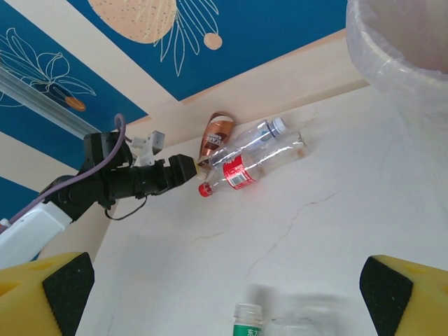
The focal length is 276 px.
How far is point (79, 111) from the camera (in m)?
0.82
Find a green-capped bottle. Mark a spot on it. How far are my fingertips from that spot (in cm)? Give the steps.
Where the fingertips would meet: pixel (226, 266), depth: about 9.4 cm
Green-capped bottle: pixel (246, 323), depth: about 38.1 cm
Forward = object depth - fingertip depth = 38.1 - 9.4 = 28.7 cm
Right of the fingertips: about 3.2 cm
Down from the fingertips: about 18.2 cm
Total distance = sqrt(forward^2 + right^2 + down^2) = sqrt(28.7^2 + 3.2^2 + 18.2^2) = 34.1 cm
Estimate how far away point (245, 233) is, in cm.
51.3
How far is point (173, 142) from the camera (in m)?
0.85
